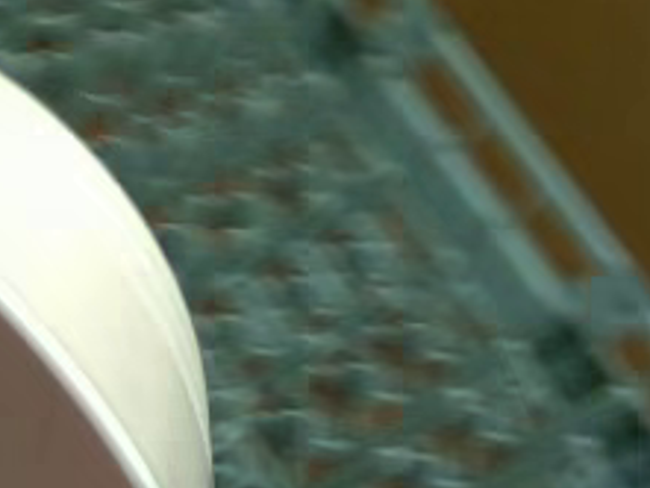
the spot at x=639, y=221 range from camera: 59 centimetres
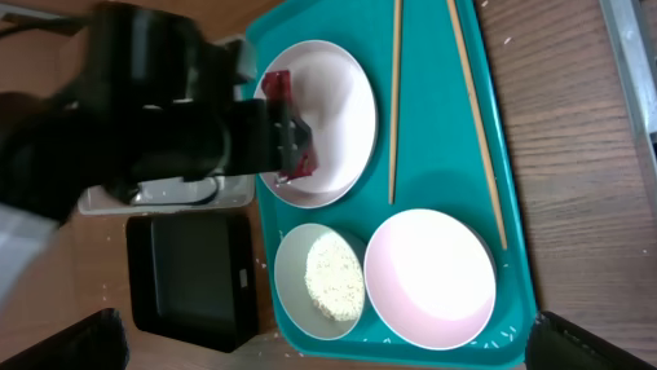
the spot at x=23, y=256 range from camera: 25 centimetres
